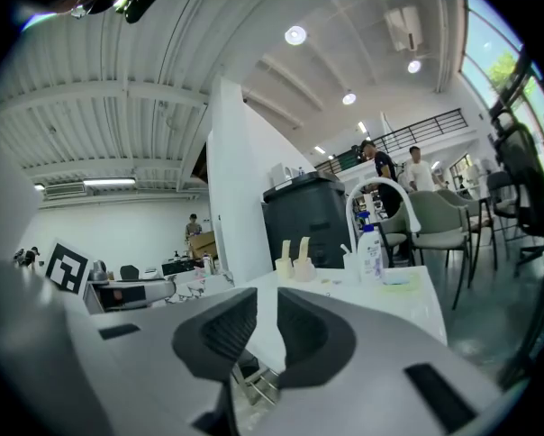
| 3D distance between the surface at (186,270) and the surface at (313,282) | 1.58 metres |
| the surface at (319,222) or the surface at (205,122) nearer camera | the surface at (319,222) |
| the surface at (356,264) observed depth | 0.42 metres |
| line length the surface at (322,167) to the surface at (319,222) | 5.55 metres |
